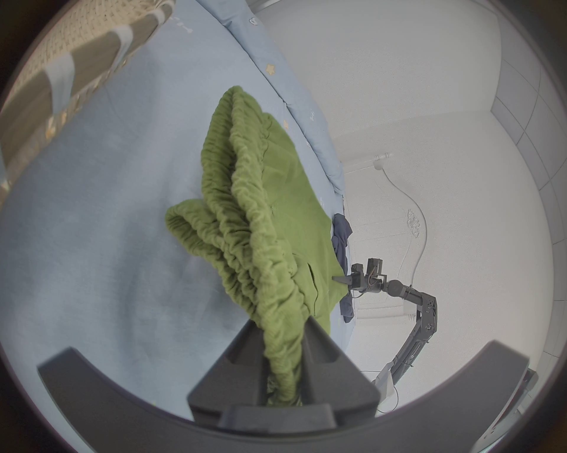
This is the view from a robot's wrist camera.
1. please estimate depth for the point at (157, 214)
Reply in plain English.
The point at (157, 214) has a depth from the camera of 88 millimetres.
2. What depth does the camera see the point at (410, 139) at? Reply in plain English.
From the viewpoint of this photo, the point at (410, 139) is 1156 millimetres away.
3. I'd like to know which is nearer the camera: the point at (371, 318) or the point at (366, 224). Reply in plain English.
Between the point at (371, 318) and the point at (366, 224), the one that comes first in depth is the point at (371, 318).
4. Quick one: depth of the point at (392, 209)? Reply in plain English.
The point at (392, 209) appears at a camera distance of 1084 millimetres.
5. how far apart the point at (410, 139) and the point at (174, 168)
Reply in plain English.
Between the point at (410, 139) and the point at (174, 168), the distance is 1951 millimetres.
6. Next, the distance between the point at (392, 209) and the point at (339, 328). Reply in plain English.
In the real scene, the point at (392, 209) and the point at (339, 328) are separated by 1030 millimetres, point to point.
